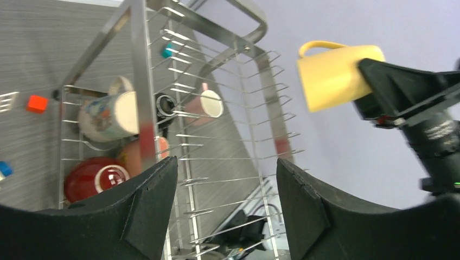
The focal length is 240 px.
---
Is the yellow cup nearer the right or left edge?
right
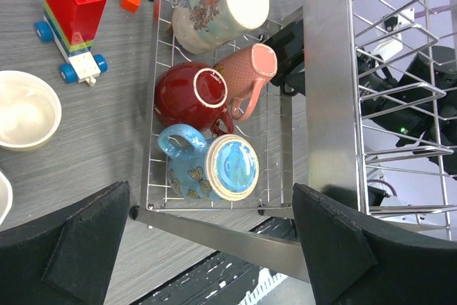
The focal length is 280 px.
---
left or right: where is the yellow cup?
left
